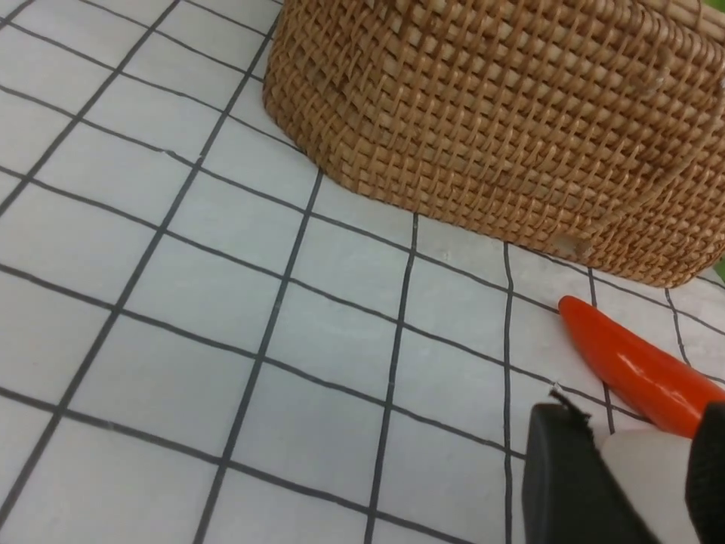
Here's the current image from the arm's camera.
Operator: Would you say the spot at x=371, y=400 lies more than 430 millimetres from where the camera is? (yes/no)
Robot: no
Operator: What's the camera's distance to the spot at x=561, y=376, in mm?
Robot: 285 millimetres
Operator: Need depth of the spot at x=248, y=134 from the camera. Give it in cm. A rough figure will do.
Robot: 31 centimetres
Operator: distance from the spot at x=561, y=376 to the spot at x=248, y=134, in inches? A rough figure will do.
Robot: 7 inches
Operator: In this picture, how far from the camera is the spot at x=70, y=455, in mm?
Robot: 185 millimetres
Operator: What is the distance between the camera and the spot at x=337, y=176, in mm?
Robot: 305 millimetres
